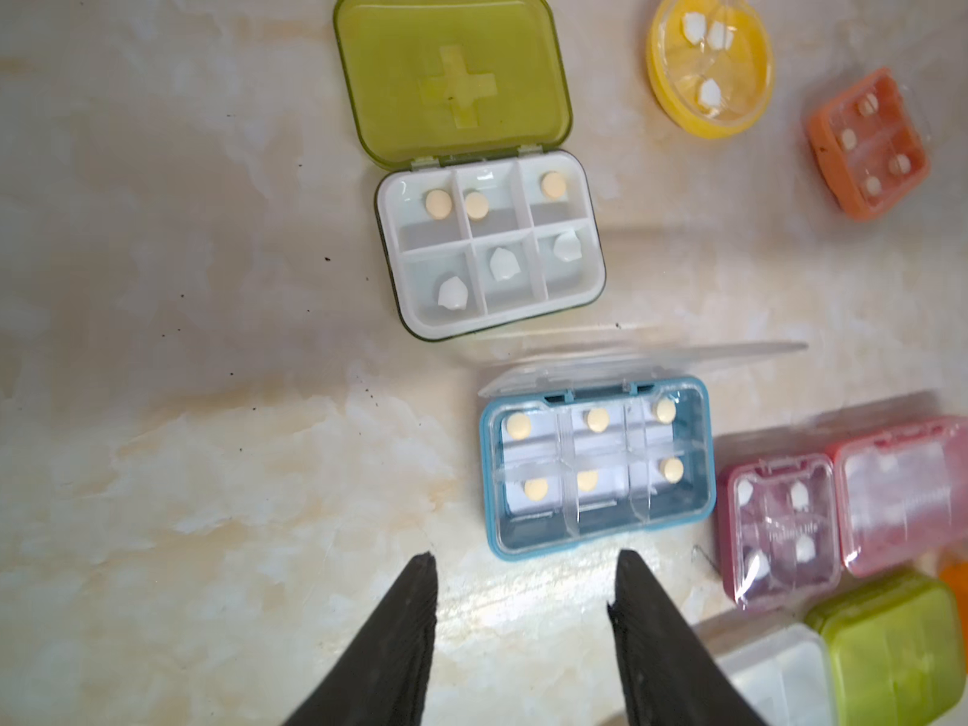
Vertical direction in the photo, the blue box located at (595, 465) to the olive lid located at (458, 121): up.
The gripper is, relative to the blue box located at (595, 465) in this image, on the left.
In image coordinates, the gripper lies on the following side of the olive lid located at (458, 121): right.
